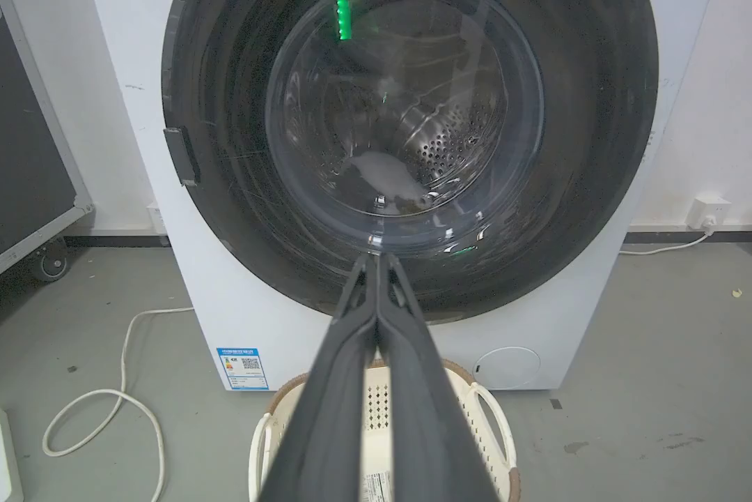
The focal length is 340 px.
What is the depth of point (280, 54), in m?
0.338
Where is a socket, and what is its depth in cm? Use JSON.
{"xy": [710, 206], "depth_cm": 98.2}
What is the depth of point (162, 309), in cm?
84.4
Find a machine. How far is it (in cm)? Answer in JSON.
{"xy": [429, 131], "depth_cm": 41.4}
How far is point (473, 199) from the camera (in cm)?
44.3
